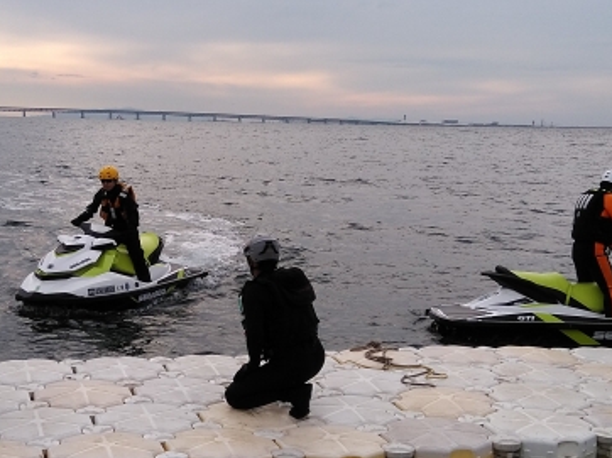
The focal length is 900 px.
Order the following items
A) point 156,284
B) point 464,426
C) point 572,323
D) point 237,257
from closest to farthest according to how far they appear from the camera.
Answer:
point 464,426 → point 572,323 → point 156,284 → point 237,257

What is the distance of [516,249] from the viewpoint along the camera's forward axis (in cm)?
2961

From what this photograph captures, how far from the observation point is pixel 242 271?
22210 millimetres

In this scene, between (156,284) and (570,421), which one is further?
(156,284)

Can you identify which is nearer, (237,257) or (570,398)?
(570,398)

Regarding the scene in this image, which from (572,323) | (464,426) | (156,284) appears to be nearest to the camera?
(464,426)

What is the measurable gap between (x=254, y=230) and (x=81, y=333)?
53.2 feet

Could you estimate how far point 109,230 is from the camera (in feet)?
56.2

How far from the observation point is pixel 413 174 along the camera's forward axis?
68.8 meters

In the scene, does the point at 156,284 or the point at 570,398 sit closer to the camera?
the point at 570,398

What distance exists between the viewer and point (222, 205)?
39955mm

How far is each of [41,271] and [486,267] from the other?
13239mm

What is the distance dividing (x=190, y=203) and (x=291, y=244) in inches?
502

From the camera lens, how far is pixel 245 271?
22.1 metres

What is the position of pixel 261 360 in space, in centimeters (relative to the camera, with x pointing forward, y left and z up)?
(958, 48, -142)

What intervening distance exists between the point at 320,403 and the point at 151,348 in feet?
17.7

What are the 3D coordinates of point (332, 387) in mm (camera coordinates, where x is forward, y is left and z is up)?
(10414, -298, -1849)

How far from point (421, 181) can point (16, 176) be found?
2632cm

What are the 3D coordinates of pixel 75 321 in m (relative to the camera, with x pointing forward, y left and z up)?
(16.11, 4.24, -1.70)

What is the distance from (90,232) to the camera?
1771 cm

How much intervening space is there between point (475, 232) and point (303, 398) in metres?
25.2

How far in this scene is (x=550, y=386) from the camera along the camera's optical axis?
10904 mm

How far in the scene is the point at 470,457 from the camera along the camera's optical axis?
8749 mm
